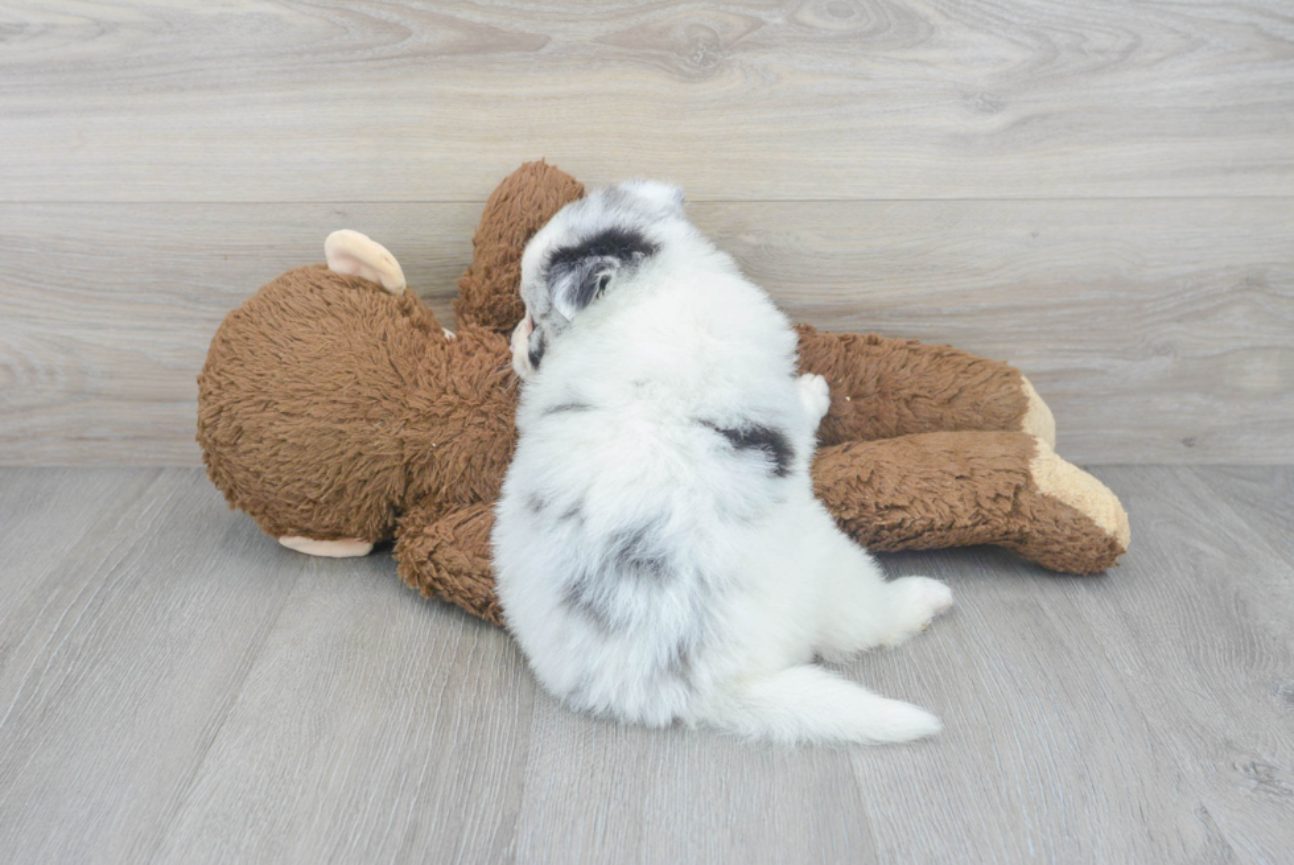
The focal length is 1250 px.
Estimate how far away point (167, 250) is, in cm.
66.6
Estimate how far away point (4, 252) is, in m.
0.670
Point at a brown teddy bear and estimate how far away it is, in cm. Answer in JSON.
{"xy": [442, 419], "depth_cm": 59.2}
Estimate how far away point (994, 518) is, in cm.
59.8
